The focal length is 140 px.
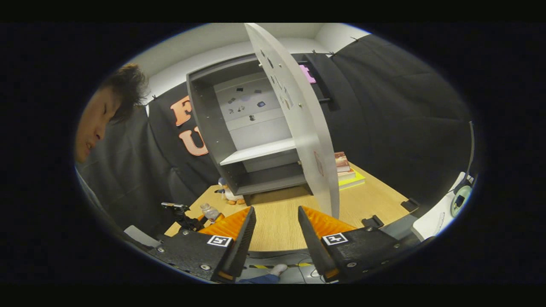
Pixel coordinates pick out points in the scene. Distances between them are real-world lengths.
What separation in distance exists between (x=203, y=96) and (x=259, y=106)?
380 mm

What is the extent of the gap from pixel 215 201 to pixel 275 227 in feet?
2.132

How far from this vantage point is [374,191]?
60.2 centimetres

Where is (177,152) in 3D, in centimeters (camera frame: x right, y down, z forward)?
(-91.7, -4.4, 106.7)

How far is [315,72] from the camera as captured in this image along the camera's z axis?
38.44 inches

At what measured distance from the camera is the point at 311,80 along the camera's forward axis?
101.0cm

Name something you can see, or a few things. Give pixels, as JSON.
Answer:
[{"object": "bottle", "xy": [210, 212]}, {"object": "cabinet door", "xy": [307, 127]}]

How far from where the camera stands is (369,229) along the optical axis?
68mm

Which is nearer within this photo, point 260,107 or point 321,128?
point 321,128

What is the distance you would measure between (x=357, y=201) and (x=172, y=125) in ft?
5.180

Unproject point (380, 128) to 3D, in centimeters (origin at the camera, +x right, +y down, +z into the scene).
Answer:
(98.2, -29.2, 94.6)

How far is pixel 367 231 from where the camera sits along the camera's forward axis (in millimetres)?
67

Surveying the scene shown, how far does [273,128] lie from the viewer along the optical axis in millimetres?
895

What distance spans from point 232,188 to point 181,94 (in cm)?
111.0

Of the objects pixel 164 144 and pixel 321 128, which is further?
pixel 164 144

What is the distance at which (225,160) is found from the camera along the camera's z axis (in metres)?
0.688

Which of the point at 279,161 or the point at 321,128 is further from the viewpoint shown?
the point at 279,161

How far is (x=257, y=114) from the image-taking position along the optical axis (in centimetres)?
87.0
